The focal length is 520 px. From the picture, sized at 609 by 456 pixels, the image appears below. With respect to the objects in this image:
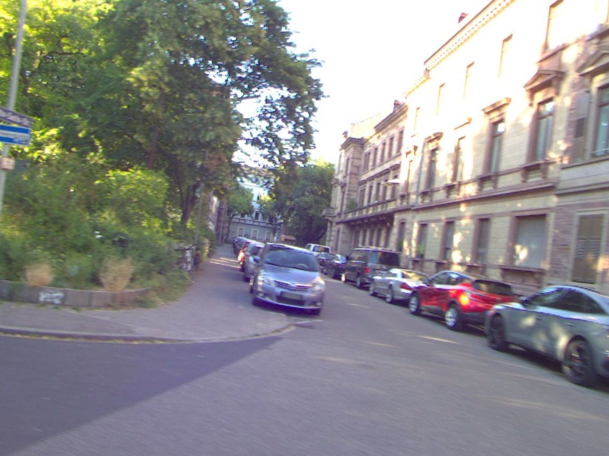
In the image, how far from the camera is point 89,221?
12.3m

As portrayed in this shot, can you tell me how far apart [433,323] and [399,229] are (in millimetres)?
19522

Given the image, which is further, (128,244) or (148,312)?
(128,244)

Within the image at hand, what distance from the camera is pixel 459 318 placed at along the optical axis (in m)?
14.2

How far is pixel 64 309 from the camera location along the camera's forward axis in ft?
27.4

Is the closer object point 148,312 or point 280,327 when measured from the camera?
point 148,312

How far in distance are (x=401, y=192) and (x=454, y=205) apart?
29.1 feet

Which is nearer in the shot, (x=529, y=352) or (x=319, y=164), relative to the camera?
(x=529, y=352)

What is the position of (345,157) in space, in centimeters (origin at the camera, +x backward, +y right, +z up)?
(-5533, 419, 710)

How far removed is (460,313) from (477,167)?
39.6 feet

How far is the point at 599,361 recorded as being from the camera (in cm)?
876

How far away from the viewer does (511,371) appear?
363 inches

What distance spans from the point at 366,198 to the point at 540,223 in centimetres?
2905

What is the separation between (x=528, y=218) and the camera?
67.2ft

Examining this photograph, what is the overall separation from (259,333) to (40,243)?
4.50m

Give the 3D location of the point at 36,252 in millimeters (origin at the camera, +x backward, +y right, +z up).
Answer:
(-10905, -5786, -511)

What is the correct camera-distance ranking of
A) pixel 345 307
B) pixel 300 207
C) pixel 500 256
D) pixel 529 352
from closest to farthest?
pixel 529 352, pixel 345 307, pixel 500 256, pixel 300 207

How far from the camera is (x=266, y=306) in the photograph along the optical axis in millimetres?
13609

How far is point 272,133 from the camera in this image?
24.9 meters

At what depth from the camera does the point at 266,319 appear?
36.5 ft

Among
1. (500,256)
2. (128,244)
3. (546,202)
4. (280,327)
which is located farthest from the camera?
(500,256)

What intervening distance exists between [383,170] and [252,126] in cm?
2169

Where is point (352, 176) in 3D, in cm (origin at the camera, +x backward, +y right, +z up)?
(-5242, 469, 489)
